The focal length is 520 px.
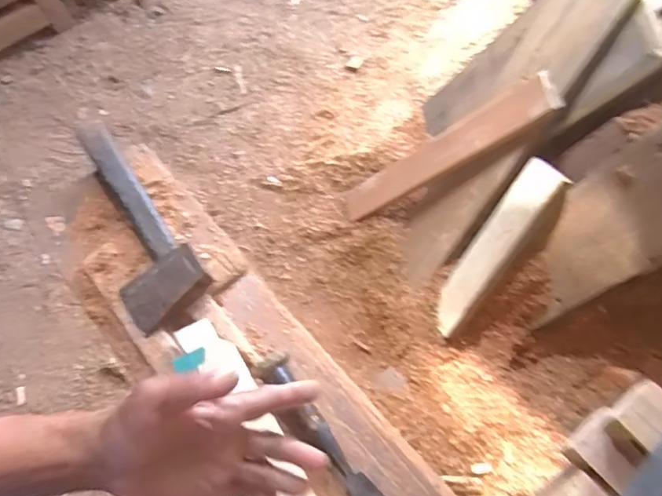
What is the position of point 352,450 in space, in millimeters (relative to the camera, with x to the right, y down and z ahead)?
(24, 233, 597)

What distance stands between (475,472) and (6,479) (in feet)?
3.081

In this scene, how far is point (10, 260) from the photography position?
1.455m

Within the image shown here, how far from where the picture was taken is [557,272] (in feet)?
3.471

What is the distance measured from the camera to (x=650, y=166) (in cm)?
90.8

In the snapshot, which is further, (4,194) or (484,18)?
(484,18)

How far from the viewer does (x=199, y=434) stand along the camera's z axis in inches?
15.42

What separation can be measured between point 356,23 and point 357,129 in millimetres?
465

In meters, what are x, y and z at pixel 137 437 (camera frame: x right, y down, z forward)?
(-0.137, 0.135, 0.368)

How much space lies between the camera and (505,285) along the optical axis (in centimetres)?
111.1

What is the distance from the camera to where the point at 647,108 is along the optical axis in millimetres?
966

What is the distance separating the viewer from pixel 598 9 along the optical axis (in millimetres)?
1036

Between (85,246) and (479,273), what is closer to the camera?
(85,246)

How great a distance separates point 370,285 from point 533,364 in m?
0.433

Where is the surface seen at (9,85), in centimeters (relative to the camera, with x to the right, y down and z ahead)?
(-104.9, -53.0, 168.9)

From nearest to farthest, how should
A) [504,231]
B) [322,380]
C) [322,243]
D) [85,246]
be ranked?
[322,380] < [85,246] < [504,231] < [322,243]

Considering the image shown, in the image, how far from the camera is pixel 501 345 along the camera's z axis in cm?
117.3

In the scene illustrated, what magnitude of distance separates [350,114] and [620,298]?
0.939 m

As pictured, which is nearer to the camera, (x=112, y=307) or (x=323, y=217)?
(x=112, y=307)

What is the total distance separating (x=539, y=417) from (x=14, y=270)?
1.404 m

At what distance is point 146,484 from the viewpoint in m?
0.389

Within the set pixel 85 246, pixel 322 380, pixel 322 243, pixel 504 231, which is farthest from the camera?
pixel 322 243

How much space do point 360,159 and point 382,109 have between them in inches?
9.23
